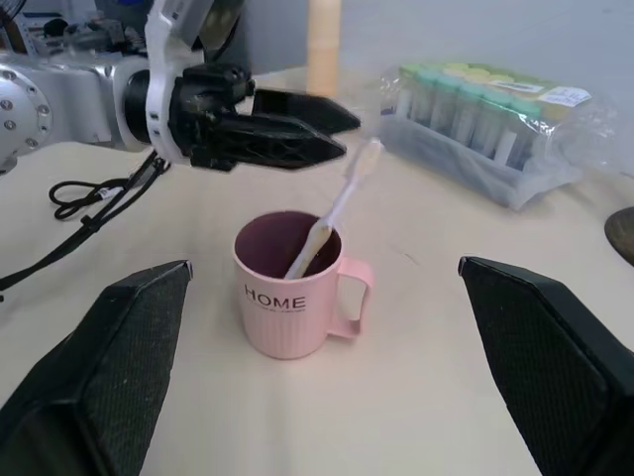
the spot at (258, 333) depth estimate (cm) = 29.4
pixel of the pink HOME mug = (287, 301)
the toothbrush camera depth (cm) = 26.0
